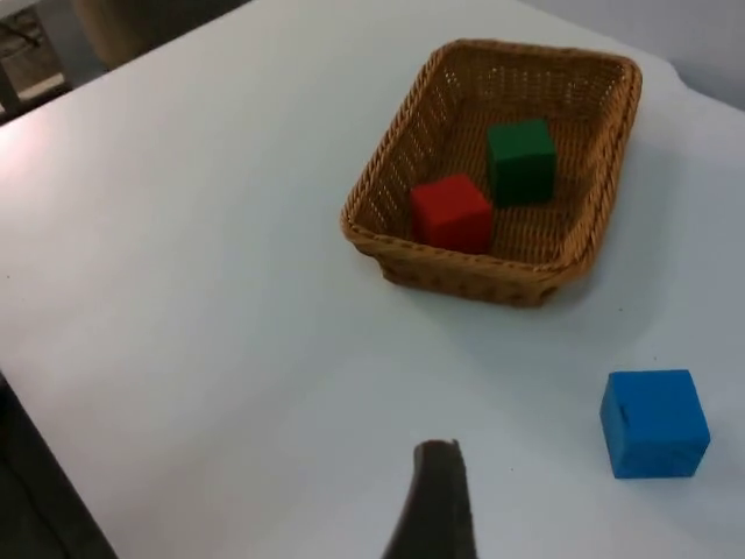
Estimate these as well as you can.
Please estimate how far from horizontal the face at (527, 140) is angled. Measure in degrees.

1

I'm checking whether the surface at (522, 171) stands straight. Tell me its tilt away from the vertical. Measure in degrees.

1

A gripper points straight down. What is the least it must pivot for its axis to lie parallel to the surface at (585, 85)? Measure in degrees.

16

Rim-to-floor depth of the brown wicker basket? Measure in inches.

2.2

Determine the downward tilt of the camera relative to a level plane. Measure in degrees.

48

